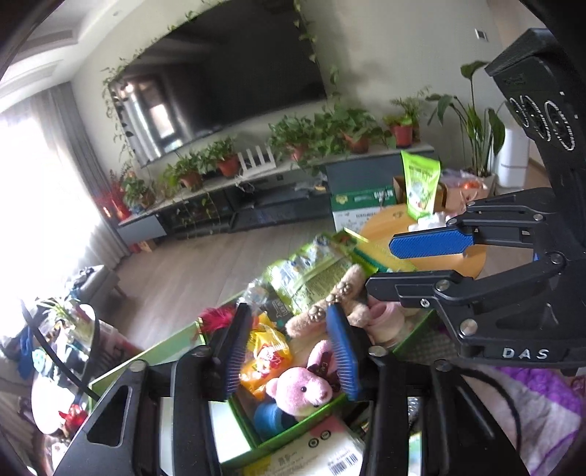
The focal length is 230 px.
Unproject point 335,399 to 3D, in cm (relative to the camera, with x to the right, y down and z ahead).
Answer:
(4.1, 13.8, 17.4)

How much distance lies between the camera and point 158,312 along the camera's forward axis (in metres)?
1.25

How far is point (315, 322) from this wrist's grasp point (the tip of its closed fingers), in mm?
108

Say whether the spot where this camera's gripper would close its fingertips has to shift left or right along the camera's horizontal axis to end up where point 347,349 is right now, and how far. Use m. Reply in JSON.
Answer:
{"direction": "right", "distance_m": 0.021}

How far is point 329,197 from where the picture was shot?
52.60 inches

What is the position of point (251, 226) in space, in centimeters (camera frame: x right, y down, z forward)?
(-26.3, -15.5, 146.7)

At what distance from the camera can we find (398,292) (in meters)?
0.11

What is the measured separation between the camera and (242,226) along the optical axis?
1.46 meters

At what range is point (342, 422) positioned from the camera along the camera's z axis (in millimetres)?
180

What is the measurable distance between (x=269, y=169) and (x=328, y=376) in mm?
1326

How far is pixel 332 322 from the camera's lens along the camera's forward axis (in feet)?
0.34

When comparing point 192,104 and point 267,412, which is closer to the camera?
point 267,412

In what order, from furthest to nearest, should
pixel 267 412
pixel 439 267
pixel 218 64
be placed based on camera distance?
pixel 218 64 > pixel 439 267 > pixel 267 412

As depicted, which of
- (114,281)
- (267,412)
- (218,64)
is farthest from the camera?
(114,281)

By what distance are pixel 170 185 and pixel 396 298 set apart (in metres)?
1.62

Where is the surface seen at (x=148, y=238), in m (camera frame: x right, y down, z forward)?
(-1.336, -0.115, 1.816)

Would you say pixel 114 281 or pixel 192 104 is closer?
pixel 192 104

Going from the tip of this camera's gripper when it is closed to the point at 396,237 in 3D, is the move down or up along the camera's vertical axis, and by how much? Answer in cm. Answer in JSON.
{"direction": "up", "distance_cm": 4.4}

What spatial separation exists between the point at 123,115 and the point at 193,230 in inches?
49.71

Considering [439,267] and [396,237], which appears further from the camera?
[439,267]

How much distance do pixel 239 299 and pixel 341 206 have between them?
93.5cm

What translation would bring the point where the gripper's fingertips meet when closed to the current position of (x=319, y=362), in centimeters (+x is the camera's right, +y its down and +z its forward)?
(2.8, 7.5, 7.0)

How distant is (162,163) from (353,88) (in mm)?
1551

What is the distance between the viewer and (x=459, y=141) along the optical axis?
1.07 meters

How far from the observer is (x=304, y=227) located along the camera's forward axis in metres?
1.47

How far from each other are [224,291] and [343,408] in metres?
1.13

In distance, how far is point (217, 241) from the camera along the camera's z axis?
1670 millimetres
